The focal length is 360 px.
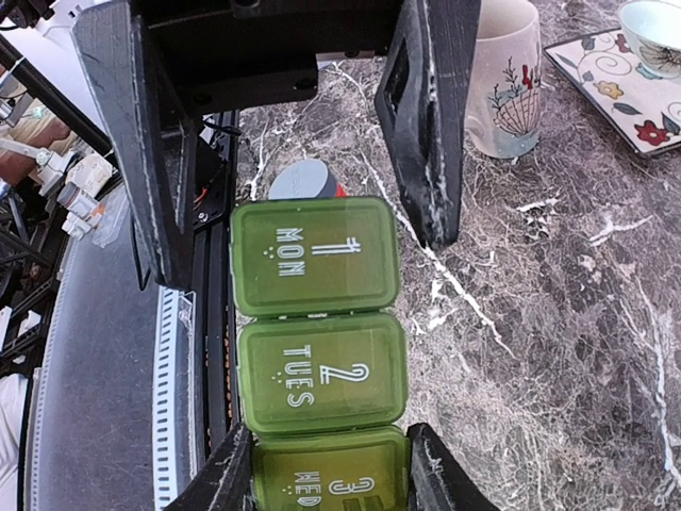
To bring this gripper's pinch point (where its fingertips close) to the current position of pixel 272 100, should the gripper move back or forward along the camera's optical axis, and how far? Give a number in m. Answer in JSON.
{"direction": "forward", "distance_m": 0.041}

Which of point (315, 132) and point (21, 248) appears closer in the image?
point (315, 132)

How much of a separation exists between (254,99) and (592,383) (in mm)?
271

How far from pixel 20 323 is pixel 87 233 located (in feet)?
1.041

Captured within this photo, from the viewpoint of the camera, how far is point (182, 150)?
4.31 inches

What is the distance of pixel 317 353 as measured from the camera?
0.275 feet

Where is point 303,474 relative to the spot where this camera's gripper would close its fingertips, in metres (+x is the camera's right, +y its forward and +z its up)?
(-0.007, -0.015, -0.002)

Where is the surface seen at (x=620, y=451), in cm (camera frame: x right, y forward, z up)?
(19.6, 16.7, -13.2)

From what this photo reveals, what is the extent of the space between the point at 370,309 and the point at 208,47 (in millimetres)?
94

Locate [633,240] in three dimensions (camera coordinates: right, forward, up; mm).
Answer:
(250, 228, 14)

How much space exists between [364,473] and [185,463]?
0.312 m

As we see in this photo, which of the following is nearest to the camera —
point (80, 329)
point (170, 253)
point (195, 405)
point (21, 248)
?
point (170, 253)

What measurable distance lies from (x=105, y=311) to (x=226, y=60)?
524mm

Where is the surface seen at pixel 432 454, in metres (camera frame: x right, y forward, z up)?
(0.023, 0.072, -0.045)

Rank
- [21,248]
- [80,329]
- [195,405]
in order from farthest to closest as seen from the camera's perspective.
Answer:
[21,248] > [80,329] > [195,405]

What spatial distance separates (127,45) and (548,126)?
0.382m

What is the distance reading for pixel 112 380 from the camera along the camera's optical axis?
16.20 inches

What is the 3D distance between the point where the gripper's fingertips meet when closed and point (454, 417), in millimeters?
180

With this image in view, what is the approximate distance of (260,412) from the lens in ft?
0.263

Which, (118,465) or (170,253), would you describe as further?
(118,465)

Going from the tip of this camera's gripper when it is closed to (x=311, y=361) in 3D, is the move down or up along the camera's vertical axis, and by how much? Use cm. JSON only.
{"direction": "up", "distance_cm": 2.7}

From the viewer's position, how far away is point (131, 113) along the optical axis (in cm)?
7.3

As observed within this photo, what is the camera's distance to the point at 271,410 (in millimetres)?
81

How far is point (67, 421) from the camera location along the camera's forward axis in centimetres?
42.0

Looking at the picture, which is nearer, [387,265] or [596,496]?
[387,265]

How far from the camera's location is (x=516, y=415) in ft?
0.710

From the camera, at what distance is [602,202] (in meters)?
0.256
